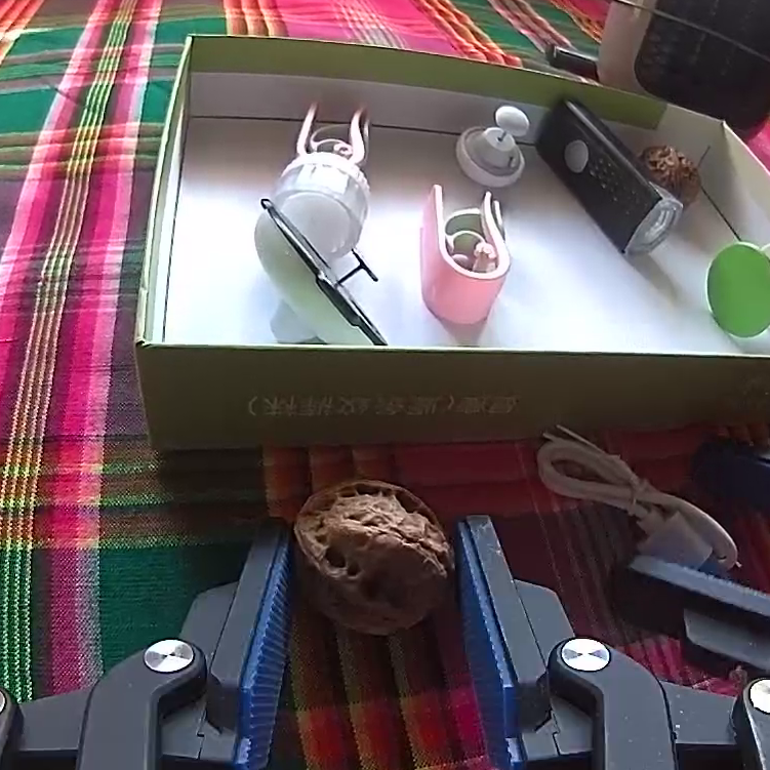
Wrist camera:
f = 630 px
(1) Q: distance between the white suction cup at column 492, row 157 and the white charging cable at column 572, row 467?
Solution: 11.6 cm
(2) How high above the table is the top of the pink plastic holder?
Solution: 2.1 cm
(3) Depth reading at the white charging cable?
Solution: 15.1 cm
